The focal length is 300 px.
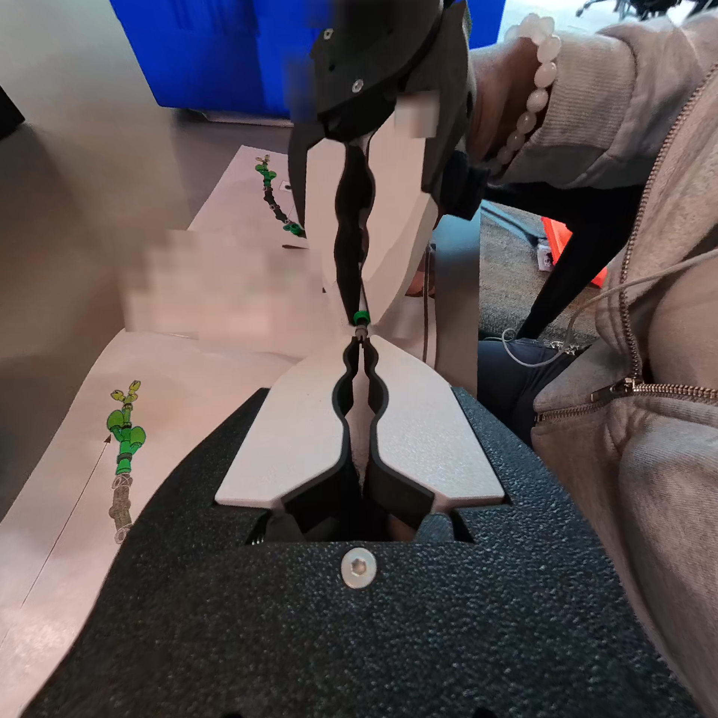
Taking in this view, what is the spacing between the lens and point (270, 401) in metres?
0.09

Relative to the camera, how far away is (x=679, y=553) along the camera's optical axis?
117 millimetres

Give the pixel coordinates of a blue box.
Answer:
(217, 54)

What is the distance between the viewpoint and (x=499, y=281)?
119.9 centimetres

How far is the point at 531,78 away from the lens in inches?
6.49

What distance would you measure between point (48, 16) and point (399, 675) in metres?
0.61

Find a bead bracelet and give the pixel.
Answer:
(540, 85)

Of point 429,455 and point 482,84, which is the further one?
point 482,84

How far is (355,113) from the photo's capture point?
141 millimetres

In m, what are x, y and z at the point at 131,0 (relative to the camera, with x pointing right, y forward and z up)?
(-0.150, 0.199, 0.237)

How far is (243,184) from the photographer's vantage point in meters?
0.24

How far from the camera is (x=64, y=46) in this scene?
0.30m

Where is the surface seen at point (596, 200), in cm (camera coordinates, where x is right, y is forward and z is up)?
(20.2, 25.6, 13.5)

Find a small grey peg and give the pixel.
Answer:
(361, 333)

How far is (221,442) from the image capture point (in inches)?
3.05

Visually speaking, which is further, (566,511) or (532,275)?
(532,275)

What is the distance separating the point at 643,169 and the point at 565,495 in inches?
10.46

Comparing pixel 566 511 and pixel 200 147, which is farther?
pixel 200 147

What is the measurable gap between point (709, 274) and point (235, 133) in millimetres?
343

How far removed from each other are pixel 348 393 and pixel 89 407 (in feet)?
0.44
